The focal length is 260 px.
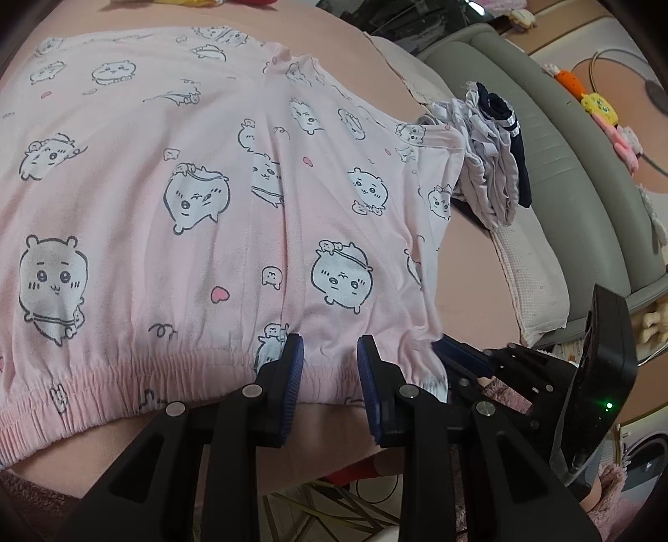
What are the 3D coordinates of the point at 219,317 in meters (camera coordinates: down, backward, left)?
(0.017, -0.098, 0.044)

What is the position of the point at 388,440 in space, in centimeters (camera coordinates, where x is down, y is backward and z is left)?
(4.8, -6.3, -1.8)

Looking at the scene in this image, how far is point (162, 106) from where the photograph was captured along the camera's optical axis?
0.11 metres

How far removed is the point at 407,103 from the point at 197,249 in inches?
23.68

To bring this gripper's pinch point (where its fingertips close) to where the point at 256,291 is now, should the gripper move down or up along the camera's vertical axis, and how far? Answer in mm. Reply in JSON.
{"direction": "up", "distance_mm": 28}

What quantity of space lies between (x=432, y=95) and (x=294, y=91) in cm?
71.7

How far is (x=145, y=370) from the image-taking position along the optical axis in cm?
7.2

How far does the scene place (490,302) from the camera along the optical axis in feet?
0.94

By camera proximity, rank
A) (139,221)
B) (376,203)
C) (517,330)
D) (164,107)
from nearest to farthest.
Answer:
(139,221)
(164,107)
(376,203)
(517,330)

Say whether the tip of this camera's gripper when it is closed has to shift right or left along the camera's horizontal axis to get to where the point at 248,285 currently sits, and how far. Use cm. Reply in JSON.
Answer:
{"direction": "left", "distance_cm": 3.5}

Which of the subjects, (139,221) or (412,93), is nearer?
(139,221)

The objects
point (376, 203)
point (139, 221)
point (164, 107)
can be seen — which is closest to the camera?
point (139, 221)

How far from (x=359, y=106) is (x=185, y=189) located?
26.0 centimetres

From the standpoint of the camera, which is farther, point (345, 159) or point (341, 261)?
point (345, 159)

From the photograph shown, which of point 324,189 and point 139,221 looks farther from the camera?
point 324,189

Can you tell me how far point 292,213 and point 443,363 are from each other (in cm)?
12.7

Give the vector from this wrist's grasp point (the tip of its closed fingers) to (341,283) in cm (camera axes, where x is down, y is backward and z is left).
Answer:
(-3.1, -1.0, -0.7)

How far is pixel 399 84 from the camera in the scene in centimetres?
56.0

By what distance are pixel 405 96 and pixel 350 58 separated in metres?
0.18

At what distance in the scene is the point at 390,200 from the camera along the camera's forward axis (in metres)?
0.20

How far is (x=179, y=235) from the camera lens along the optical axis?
0.10 m

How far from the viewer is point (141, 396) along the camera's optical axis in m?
0.07

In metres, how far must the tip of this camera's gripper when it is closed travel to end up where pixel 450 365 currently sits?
0.08

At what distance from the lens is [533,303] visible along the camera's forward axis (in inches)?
14.78

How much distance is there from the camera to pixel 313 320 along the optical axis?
0.12 meters

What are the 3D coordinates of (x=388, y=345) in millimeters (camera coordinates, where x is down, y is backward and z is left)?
(40, -144, -35)

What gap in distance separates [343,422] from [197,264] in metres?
0.11
